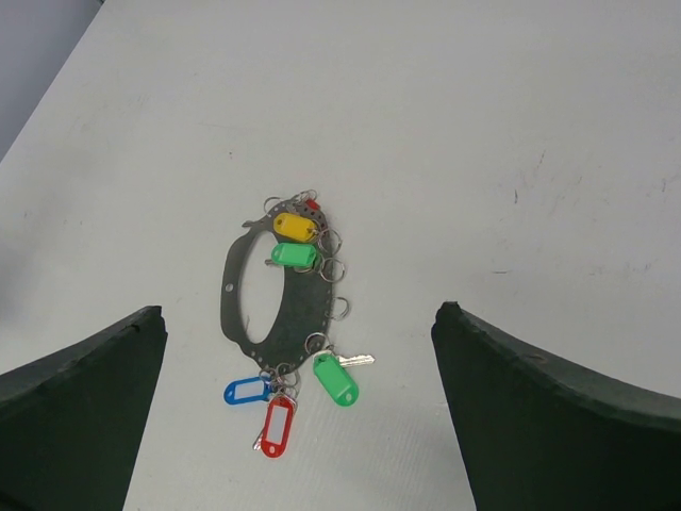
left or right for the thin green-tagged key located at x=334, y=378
Right, judging by the image.
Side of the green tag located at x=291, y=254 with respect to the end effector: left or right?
Left, no doubt.
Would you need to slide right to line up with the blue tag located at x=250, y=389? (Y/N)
N
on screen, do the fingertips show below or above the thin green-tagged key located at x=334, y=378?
The fingertips appear above the thin green-tagged key located at x=334, y=378 in the photo.
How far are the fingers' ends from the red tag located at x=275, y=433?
27.2 centimeters.
